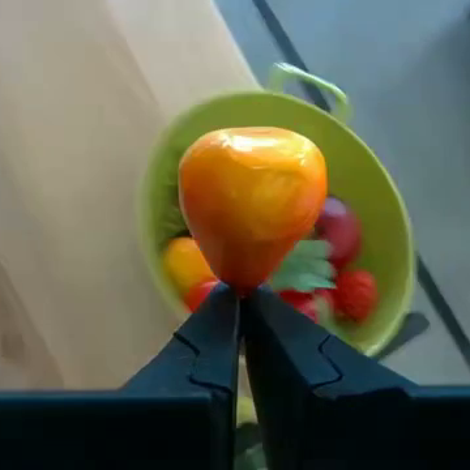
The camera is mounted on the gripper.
**Question:** The orange fruit at (x=252, y=169) — depth? (Unit: centimetres)
**Answer:** 9 centimetres

**Question:** the orange fruit at (x=252, y=169) broader than 6 centimetres
(Y/N)
**Answer:** N

